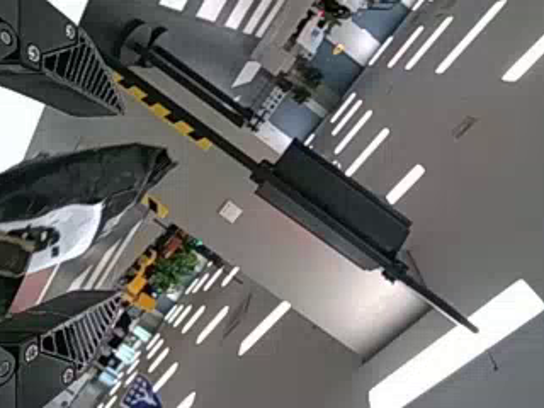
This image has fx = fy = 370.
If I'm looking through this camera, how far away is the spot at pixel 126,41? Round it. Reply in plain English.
Depth: 2.1 meters.
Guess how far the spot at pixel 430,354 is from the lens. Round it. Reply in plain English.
Close to 2.3 meters.
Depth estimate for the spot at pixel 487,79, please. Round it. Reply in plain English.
Estimated at 4.3 meters.
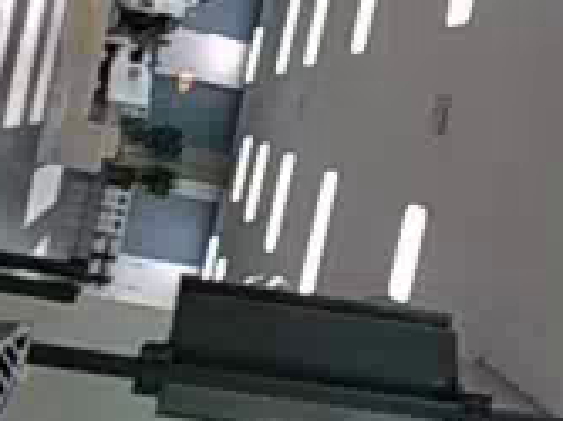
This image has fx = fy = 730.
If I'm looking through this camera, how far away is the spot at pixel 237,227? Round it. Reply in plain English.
Depth: 9.4 meters.
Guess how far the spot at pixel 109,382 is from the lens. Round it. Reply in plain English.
Close to 2.3 meters.
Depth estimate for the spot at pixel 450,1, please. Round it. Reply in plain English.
Estimated at 4.5 meters.
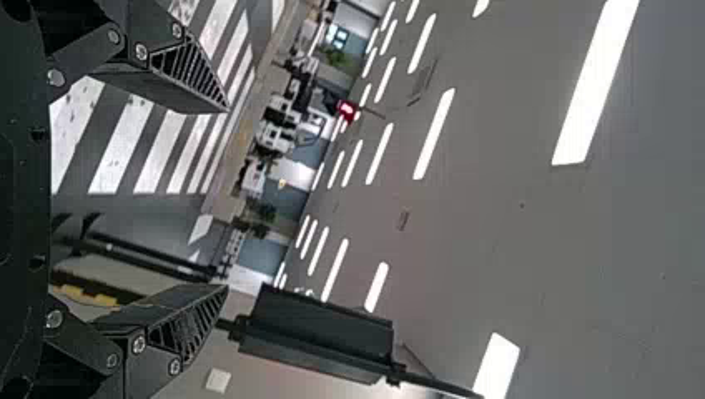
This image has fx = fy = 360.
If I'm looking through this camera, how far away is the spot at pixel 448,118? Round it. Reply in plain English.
Depth: 4.4 meters.
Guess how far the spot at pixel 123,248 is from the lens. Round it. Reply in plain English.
Close to 2.4 meters.
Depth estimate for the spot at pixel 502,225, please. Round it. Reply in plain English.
Estimated at 2.7 meters.
